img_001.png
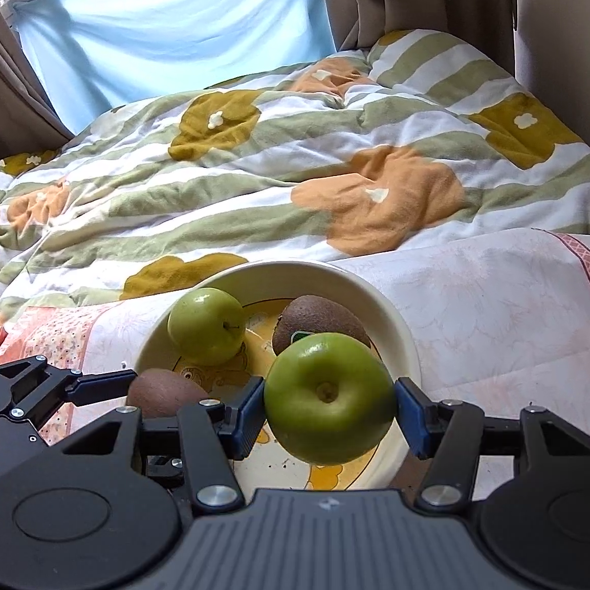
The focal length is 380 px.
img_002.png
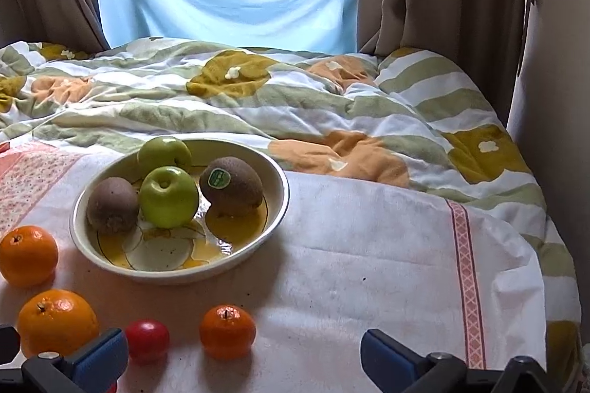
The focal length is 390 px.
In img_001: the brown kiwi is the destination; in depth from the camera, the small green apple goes farther
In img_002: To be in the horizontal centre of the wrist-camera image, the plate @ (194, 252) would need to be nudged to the right.
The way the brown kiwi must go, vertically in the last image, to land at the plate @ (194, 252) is down.
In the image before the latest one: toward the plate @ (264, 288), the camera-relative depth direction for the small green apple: farther
